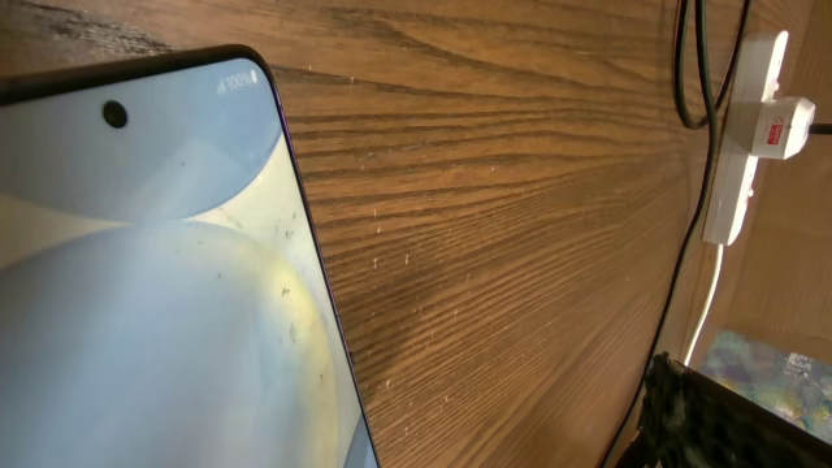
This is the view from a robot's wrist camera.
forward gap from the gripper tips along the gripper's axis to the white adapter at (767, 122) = 305 mm
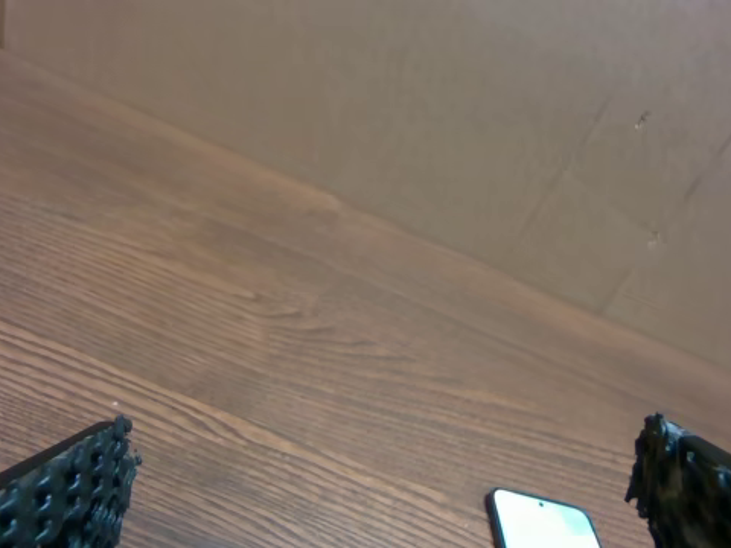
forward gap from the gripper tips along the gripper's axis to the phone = 140 mm
